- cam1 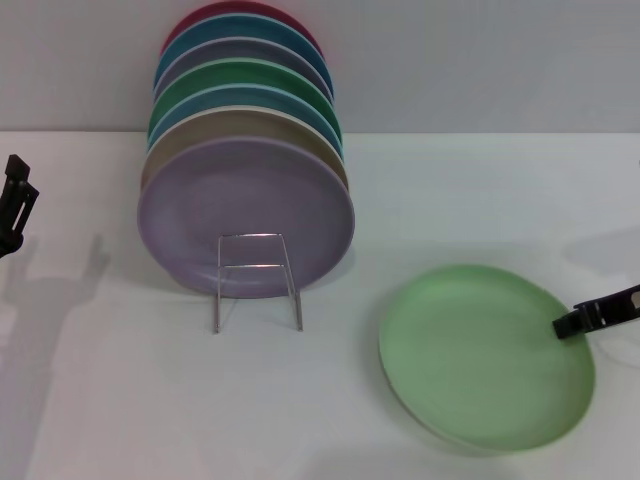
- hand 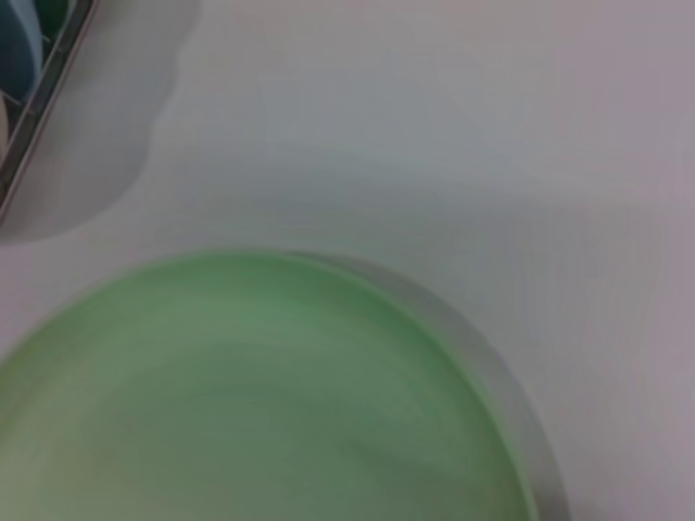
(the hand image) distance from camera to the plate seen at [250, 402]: 23 cm
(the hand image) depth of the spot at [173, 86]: 30 cm
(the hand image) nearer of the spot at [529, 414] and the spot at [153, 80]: The spot at [529, 414]
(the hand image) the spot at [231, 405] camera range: 23 cm
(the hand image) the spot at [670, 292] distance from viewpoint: 21 cm
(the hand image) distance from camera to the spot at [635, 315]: 21 cm
